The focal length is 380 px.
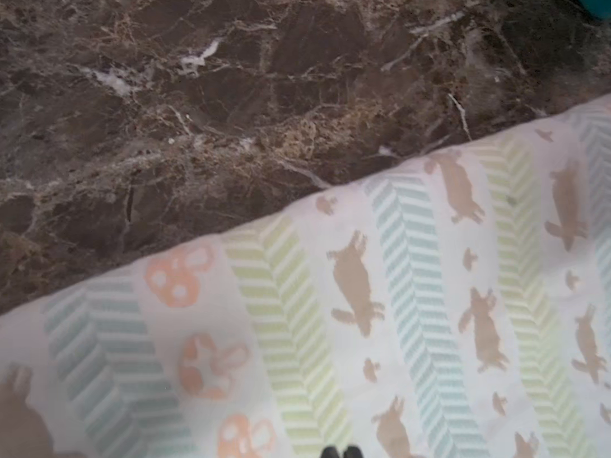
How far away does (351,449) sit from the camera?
88 mm

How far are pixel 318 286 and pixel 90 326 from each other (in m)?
0.087

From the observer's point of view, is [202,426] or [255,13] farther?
[255,13]

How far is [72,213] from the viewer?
0.643ft

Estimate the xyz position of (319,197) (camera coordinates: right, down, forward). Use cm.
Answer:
(0.7, -1.3, 17.1)

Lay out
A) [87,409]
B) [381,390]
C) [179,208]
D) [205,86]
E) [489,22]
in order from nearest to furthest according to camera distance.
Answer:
[87,409] < [381,390] < [179,208] < [205,86] < [489,22]

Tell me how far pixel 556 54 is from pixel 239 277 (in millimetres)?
283

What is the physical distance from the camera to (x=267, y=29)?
0.789ft

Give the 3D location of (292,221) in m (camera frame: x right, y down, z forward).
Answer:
(-0.005, -0.003, 0.161)

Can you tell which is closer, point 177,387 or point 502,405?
point 177,387

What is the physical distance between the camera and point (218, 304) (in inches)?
5.96

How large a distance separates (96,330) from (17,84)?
140 millimetres

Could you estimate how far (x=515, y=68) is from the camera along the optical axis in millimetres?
263

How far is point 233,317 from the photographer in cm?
15.3

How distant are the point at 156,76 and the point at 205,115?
33 mm

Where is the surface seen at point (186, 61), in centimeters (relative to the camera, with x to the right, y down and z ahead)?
(-6.6, -8.8, 22.7)

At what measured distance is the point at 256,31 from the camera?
0.238 m

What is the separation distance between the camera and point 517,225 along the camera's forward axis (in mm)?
190

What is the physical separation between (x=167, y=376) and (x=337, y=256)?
82mm

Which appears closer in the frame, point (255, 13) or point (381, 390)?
point (381, 390)

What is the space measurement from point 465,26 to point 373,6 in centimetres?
6.8

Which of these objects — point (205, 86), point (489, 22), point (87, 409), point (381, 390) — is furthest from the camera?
point (489, 22)

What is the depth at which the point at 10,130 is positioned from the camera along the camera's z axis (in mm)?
203
